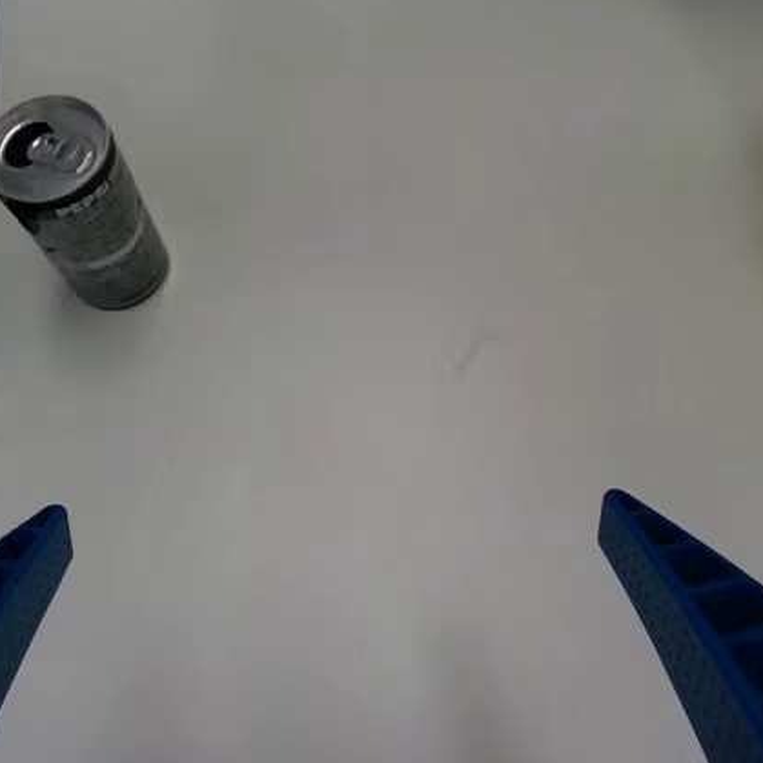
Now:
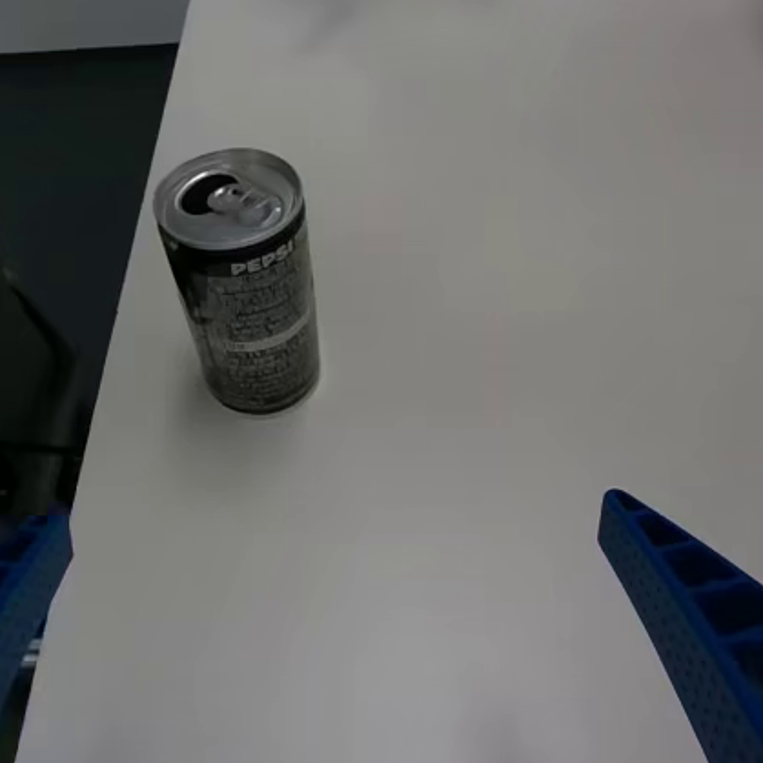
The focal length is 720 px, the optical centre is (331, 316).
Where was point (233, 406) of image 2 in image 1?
[98, 307]
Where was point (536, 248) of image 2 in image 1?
[354, 121]
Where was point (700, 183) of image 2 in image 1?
[506, 34]
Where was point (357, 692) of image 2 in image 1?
[219, 517]
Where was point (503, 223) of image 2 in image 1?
[325, 98]
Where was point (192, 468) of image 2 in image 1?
[70, 365]
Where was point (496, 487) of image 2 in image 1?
[319, 345]
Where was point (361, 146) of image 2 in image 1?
[190, 30]
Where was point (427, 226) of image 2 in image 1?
[255, 110]
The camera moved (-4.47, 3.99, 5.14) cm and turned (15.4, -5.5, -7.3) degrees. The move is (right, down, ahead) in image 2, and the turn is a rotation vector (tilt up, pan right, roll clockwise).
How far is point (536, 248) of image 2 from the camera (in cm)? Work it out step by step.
Same point in image 1: (354, 121)
Lens distortion: small
Corrected for the turn = (354, 121) rotated by (-15.4, 5.5, 7.3) degrees = (434, 327)
Shift in x = 434 - 536 = -102 px
Pixels from centre = 434 - 331 = 103 px
Depth = (focal length * move right - pixels from centre * move ahead) / shift = (720 * (-4.47) - 103 * 5.14) / (-102) = (-3218.4 - 529.42) / (-102) = -3747.82 / (-102) = 36.7 cm
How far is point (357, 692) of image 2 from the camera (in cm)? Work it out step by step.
Same point in image 1: (219, 517)
Lens distortion: small
Corrected for the turn = (219, 517) rotated by (-15.4, 5.5, 7.3) degrees = (240, 730)
Shift in x = 240 - 357 = -117 px
Pixels from centre = 240 - 331 = -91 px
Depth = (focal length * move right - pixels from centre * move ahead) / shift = (720 * (-4.47) - (-91) * 5.14) / (-117) = (-3218.4 - (-467.74)) / (-117) = -2750.66 / (-117) = 23.5 cm
